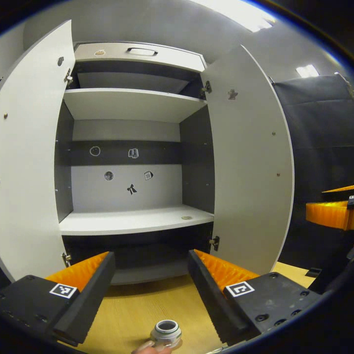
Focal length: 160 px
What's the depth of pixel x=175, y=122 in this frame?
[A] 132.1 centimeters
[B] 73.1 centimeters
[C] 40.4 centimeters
[B]
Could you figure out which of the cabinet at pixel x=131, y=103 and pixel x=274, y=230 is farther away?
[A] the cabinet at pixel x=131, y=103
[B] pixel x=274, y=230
[A]
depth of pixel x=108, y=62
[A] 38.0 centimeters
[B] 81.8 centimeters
[A]
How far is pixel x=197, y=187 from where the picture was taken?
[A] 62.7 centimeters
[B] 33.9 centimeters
[A]
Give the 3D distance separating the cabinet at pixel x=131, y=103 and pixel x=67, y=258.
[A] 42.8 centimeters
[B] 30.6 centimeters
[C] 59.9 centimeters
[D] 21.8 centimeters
[C]
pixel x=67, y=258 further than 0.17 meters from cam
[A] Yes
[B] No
[A]
